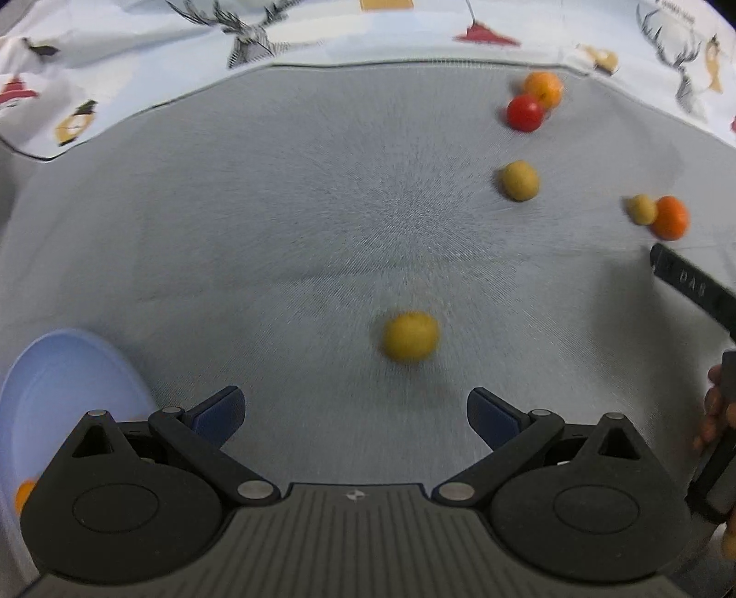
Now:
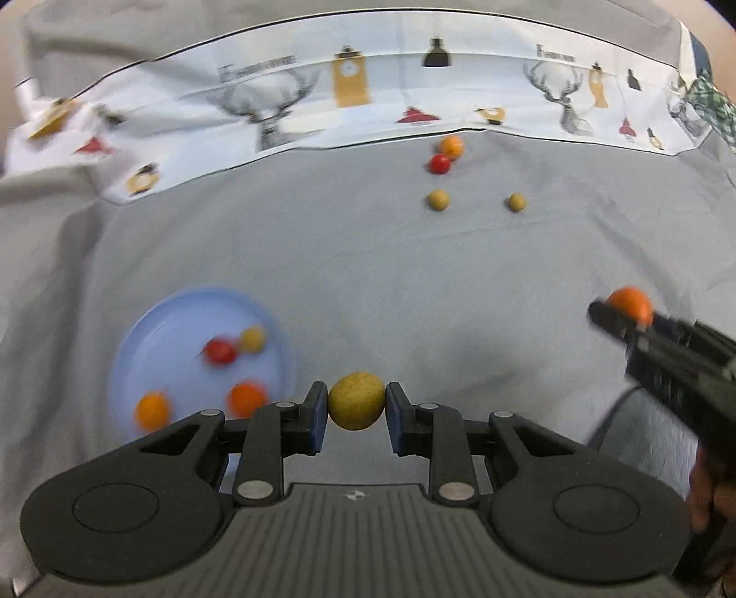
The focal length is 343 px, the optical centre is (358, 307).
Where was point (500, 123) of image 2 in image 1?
[610, 72]
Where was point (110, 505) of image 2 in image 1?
on the gripper
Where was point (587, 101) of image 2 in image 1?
[703, 79]
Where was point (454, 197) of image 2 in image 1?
[546, 179]
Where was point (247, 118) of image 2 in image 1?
[222, 27]
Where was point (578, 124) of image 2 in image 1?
[693, 104]
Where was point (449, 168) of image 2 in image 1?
[539, 123]
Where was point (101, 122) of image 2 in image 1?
[30, 56]
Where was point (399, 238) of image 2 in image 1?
[439, 252]
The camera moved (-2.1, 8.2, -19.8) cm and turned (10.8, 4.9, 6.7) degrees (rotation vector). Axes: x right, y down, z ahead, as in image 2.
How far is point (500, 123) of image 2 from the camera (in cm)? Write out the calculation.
Same point in image 1: (610, 72)
Lens distortion: too large to triangulate
Depth by eye: about 48.8 cm
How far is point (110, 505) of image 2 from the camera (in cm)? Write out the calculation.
Same point in image 1: it moves with the camera, so can't triangulate
Depth by eye: about 4.4 cm
